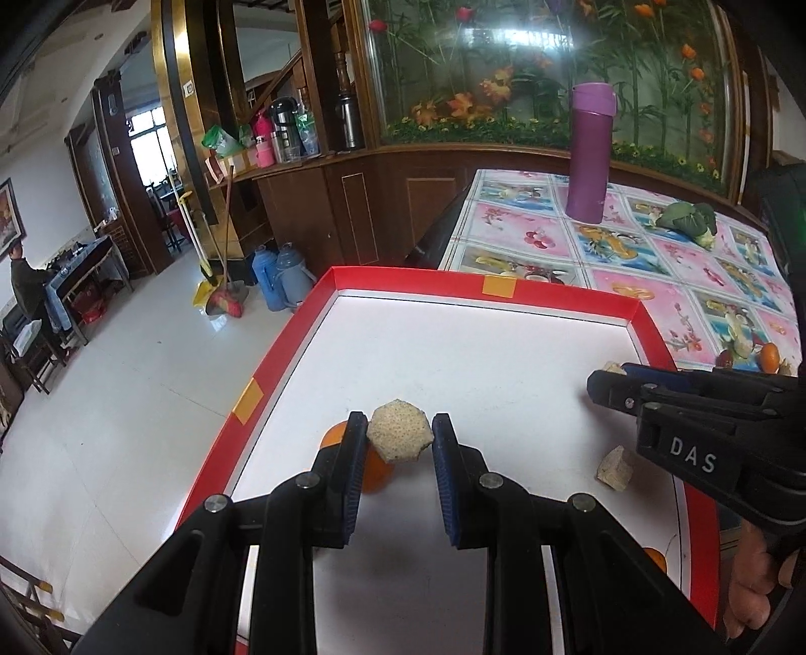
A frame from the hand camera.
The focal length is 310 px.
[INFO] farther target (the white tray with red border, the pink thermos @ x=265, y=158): pink thermos
